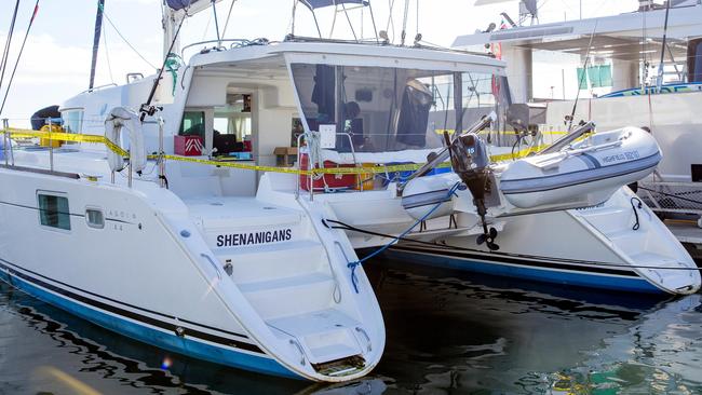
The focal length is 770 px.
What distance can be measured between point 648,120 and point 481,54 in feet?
15.6

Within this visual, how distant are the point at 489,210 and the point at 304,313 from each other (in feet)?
5.85

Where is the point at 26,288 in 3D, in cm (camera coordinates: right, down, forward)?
(-328, 92, 782)

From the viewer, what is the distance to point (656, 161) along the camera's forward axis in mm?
6156

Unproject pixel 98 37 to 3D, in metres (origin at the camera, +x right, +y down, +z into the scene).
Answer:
(-3.53, -2.24, 10.80)

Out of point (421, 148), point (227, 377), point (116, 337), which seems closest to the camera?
point (227, 377)

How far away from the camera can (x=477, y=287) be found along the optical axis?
8.37 meters

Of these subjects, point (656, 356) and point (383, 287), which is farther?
point (383, 287)

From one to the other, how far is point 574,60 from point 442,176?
40.6 ft

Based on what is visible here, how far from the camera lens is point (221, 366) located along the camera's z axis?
5.50m

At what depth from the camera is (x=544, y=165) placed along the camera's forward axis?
591 centimetres

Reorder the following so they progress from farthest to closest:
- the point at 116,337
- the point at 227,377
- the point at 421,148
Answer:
the point at 421,148
the point at 116,337
the point at 227,377

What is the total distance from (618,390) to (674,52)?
1226 cm

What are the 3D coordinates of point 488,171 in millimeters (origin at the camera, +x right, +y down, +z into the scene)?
(1103, -212, 6191)

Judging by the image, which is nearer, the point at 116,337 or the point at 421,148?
the point at 116,337

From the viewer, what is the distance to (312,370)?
5055mm

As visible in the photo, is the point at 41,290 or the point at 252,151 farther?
the point at 252,151

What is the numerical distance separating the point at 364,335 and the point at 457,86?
3.43 meters

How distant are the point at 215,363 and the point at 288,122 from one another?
388 centimetres

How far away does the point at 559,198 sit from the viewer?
601 centimetres

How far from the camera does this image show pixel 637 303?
7.52 m

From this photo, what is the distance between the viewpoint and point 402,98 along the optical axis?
751 cm

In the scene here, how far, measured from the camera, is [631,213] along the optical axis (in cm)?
826
